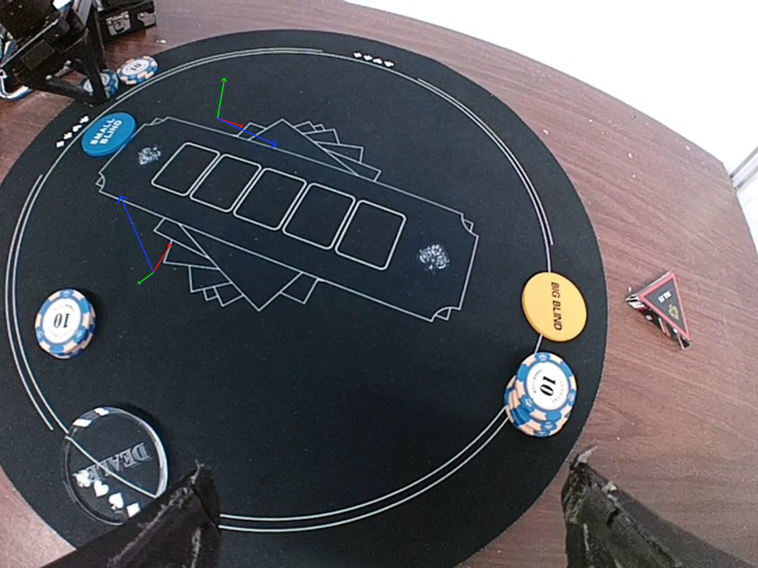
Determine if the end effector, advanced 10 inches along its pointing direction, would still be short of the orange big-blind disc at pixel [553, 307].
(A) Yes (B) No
B
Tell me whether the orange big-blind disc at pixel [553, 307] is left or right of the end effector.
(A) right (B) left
A
